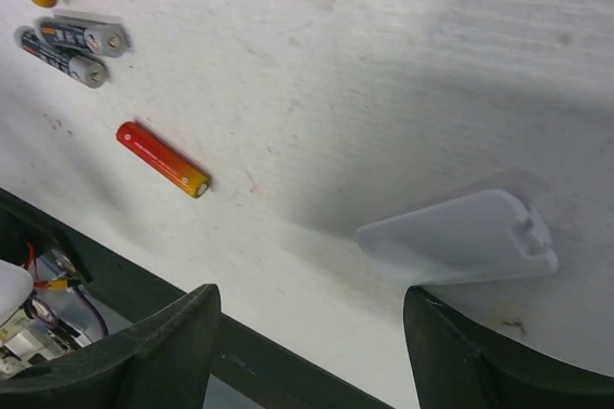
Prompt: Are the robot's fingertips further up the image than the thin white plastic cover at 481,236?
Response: No.

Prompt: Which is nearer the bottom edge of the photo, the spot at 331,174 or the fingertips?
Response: The fingertips.

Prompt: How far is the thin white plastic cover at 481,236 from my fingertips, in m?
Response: 0.061 m.

